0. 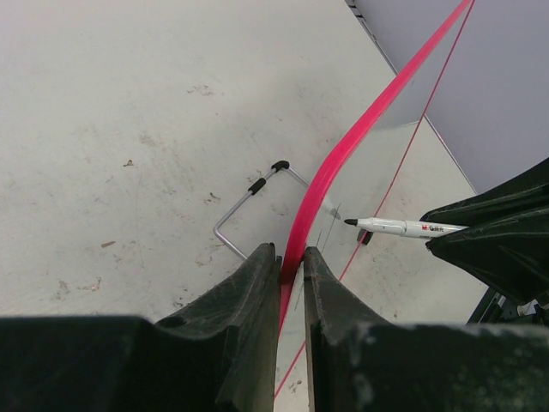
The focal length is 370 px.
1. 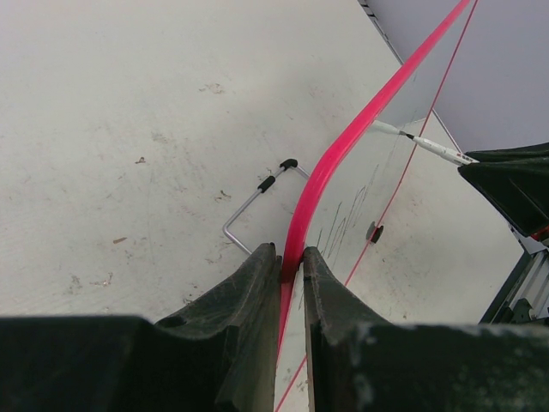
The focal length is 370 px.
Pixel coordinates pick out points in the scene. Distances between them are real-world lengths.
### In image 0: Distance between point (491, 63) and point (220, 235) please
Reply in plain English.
Point (220, 235) lies at a distance from point (491, 63) of about 27.5 inches.

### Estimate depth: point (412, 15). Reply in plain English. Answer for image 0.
The camera's distance to point (412, 15) comes out to 32.8 inches.

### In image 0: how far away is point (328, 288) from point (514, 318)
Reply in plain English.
Measured point to point, point (514, 318) and point (328, 288) are 23.6 inches apart.

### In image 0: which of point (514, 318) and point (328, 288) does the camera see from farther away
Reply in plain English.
Of the pair point (514, 318) and point (328, 288), the one farther out is point (514, 318).

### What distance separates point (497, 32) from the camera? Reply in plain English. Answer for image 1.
Along the camera's viewing axis, point (497, 32) is 28.5 inches out.

